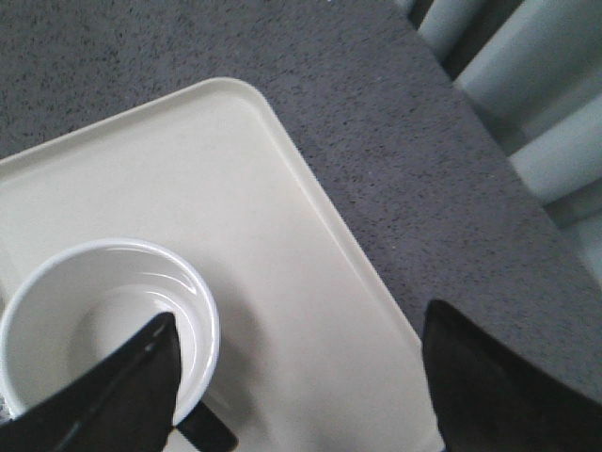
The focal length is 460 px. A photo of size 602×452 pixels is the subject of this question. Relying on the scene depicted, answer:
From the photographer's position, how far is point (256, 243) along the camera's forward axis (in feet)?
1.074

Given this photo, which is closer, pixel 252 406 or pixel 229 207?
pixel 252 406

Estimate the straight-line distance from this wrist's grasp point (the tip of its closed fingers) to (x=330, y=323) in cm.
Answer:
20.8

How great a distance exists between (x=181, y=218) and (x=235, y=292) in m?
0.064

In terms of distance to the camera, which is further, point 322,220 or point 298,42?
point 298,42

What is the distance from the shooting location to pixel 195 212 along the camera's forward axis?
326mm

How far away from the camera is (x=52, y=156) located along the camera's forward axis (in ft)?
1.034

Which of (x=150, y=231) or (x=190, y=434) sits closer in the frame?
(x=190, y=434)

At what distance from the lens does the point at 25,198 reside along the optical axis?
30.6 cm

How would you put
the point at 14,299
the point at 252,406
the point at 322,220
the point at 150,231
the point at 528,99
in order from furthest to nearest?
the point at 528,99 > the point at 322,220 > the point at 150,231 > the point at 252,406 > the point at 14,299

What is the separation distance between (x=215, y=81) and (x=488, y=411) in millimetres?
318

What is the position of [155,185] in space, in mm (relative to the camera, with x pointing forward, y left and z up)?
(327, 100, 21)

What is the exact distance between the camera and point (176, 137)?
343mm

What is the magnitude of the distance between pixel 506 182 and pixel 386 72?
0.458 ft

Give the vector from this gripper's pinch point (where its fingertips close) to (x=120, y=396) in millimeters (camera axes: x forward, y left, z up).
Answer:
(-38, 33, 1)

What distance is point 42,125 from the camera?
32.7 cm

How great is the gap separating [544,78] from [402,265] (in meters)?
0.191

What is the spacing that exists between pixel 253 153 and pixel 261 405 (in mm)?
177

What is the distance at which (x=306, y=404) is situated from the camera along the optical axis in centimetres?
29.8

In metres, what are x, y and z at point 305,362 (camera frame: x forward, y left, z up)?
(0.307, -0.005, -0.097)

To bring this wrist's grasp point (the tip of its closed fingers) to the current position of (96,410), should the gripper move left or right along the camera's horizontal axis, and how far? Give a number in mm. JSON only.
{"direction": "left", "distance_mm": 34}

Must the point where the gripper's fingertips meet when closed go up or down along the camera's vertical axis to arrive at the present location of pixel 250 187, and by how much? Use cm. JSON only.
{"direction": "up", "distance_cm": 5.2}

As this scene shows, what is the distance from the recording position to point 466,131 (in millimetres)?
404

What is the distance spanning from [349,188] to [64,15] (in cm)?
25.7

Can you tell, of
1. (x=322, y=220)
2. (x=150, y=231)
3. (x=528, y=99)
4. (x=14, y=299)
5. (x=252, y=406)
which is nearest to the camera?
(x=14, y=299)

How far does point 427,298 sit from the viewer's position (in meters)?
0.343

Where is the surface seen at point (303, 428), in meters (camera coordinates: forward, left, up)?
(0.293, -0.003, -0.134)
